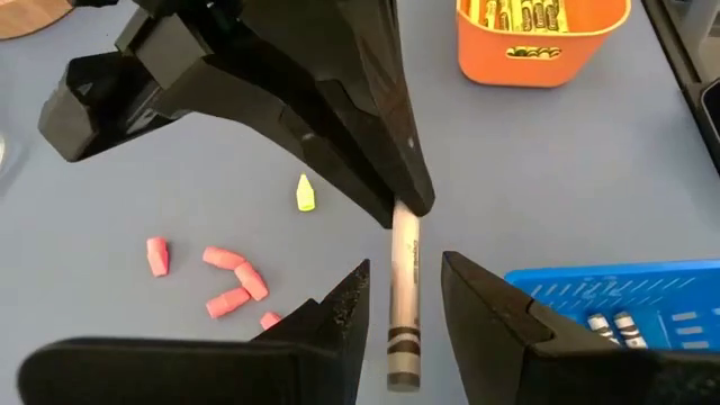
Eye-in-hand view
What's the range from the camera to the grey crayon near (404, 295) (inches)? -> About 3.8 in
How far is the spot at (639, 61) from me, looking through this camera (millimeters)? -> About 281 mm
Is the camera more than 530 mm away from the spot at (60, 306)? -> No
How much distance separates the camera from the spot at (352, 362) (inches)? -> About 2.7 in
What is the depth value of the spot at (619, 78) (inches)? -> About 10.8 in
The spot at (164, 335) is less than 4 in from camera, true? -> No
